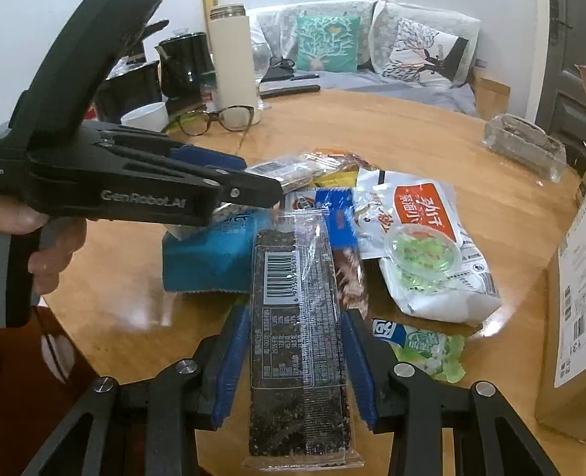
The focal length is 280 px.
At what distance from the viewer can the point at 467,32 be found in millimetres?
1005

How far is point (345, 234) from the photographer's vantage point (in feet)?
0.552

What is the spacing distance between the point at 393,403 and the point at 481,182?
0.330 metres

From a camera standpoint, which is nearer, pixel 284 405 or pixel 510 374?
pixel 284 405

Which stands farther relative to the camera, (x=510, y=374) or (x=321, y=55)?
(x=321, y=55)

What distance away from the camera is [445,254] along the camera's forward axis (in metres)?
0.146

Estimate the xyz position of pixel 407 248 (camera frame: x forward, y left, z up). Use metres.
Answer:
(0.156, -0.067, -0.006)

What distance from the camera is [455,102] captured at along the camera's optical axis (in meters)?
0.994

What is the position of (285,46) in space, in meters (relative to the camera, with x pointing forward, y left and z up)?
(1.539, 0.045, 1.247)

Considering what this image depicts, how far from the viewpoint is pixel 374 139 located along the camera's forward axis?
38.5 centimetres

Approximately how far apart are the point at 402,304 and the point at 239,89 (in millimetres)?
415

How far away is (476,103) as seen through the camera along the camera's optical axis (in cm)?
83.0

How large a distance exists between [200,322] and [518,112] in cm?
196.9

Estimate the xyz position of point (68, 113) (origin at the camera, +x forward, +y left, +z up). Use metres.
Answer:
(0.077, 0.087, 0.049)

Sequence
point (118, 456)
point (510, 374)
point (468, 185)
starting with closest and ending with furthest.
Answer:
point (118, 456) < point (510, 374) < point (468, 185)

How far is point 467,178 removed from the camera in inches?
11.80

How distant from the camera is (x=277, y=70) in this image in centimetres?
146.3

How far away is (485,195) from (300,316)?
0.279 m

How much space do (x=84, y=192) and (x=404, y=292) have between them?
154 millimetres

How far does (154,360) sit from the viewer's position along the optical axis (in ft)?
0.498

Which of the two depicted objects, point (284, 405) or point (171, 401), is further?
point (284, 405)

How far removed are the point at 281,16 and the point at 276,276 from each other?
1.989m

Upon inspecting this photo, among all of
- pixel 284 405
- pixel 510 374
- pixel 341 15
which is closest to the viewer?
pixel 284 405
